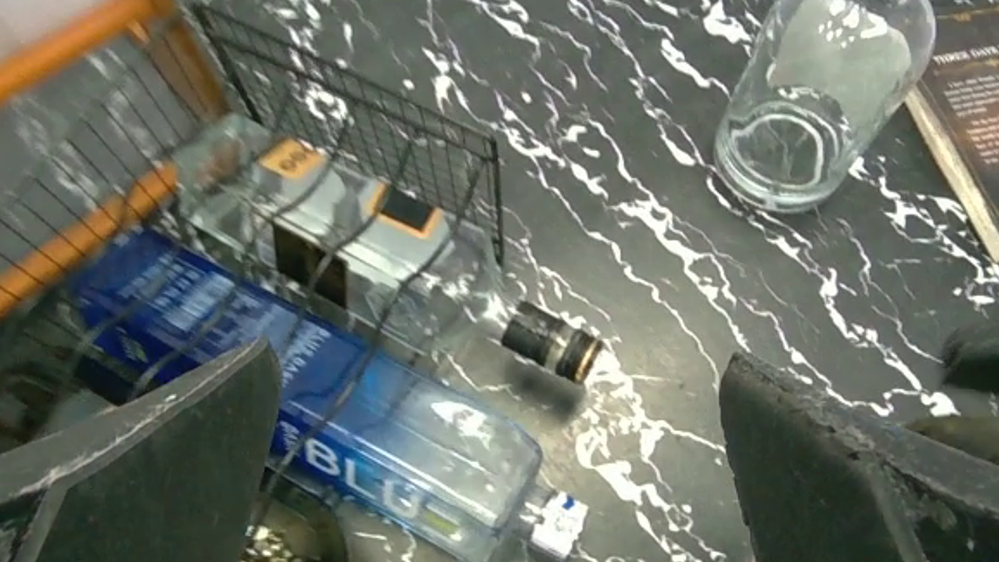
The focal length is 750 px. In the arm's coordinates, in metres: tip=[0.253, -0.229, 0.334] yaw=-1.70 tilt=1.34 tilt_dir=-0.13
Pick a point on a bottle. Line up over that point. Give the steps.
Bottle: pixel (840, 52)
Going straight down, the gripper lands at: (496, 527)
Error right in the image ≈ 0.187 m
Error up in the image ≈ 0.237 m
Image right, in the arm's axes = (cos(yaw), sin(yaw)) = (cos(-1.70), sin(-1.70)) = (-0.129, -0.992)
Image up, in the arm's axes = (-sin(yaw), cos(yaw)) = (0.992, -0.129)
Move = error right × image right + error up × image up = 0.187 × (-0.129, -0.992) + 0.237 × (0.992, -0.129) = (0.211, -0.216) m
Goal = tip + move = (0.253, -0.229) + (0.211, -0.216) = (0.464, -0.445) m
Length of the move = √(0.211² + (-0.216)²) = 0.302 m
Already lined up (within 0.02 m)? 0.302 ≥ 0.02, so no
